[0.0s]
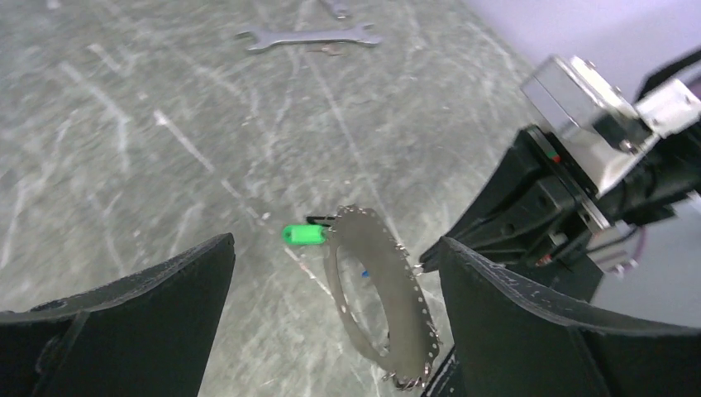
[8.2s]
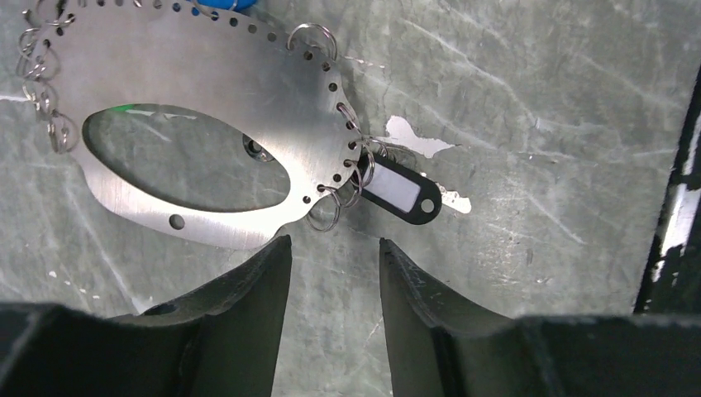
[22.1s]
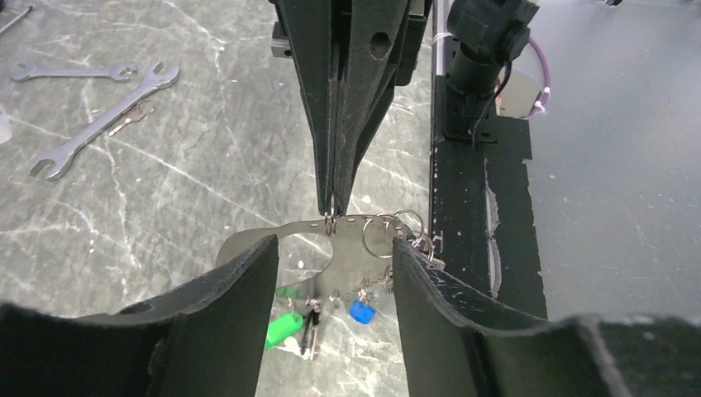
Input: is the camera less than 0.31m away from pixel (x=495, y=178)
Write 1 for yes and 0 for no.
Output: 0
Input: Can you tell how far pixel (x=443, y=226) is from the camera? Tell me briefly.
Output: Roughly 0.402m from the viewpoint.
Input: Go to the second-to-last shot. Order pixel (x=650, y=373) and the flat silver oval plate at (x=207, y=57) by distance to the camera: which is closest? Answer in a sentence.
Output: Pixel (x=650, y=373) is in front.
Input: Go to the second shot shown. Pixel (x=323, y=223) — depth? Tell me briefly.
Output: Estimated at 0.188m.
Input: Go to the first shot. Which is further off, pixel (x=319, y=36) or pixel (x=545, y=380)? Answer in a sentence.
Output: Pixel (x=319, y=36) sits farther back.
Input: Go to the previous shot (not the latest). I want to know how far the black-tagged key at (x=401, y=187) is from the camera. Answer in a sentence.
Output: The black-tagged key at (x=401, y=187) sits about 0.166m away.
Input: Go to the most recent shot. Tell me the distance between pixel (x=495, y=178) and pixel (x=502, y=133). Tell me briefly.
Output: 0.073m or so.
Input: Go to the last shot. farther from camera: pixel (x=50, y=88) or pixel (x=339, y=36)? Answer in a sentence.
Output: Pixel (x=50, y=88) is deeper.
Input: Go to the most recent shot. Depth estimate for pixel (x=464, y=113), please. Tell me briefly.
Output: Close to 0.464m.
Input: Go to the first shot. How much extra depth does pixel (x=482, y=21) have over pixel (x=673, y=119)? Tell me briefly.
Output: 0.536m more distance.
